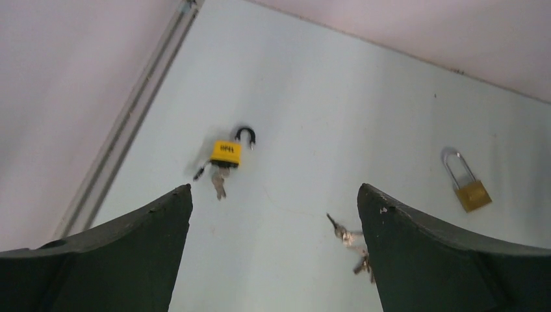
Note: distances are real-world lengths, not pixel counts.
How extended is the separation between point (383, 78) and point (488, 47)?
0.21 metres

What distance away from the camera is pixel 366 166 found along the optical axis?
19.92 inches

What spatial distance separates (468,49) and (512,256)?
2.153 feet

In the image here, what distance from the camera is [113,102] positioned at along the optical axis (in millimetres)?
473

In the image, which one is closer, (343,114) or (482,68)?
(343,114)

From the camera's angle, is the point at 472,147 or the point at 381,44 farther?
the point at 381,44

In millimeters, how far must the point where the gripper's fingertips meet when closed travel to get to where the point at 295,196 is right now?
325

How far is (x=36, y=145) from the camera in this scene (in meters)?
0.35

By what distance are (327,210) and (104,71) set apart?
16.46 inches

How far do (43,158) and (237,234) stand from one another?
28.2 cm

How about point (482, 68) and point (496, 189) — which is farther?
point (482, 68)

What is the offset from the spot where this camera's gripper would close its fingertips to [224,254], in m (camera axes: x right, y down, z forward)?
(-0.079, 0.130, 0.276)

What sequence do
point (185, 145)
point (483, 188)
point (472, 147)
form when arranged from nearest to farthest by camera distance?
point (185, 145), point (483, 188), point (472, 147)

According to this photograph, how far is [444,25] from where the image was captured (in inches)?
20.76

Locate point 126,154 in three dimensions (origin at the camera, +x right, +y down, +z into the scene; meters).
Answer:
(-0.244, -0.003, 0.450)

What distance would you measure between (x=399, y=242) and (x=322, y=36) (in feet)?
1.85

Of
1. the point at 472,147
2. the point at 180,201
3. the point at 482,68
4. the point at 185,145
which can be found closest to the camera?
the point at 180,201

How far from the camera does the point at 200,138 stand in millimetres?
475

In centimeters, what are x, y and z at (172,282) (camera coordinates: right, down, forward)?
(-4.6, 5.5, 12.2)

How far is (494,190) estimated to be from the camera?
531 millimetres

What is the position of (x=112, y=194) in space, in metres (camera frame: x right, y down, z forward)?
(-0.253, 0.059, 0.427)

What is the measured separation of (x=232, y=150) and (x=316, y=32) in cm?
32.3

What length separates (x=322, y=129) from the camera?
20.32 inches

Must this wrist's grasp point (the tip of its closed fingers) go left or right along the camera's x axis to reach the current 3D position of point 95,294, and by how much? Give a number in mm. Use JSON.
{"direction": "left", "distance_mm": 45}

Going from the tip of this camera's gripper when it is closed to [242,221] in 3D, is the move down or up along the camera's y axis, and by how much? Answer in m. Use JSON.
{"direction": "down", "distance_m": 0.084}

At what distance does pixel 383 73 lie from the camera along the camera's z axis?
1.895 ft

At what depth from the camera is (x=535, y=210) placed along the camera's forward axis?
1.740 ft
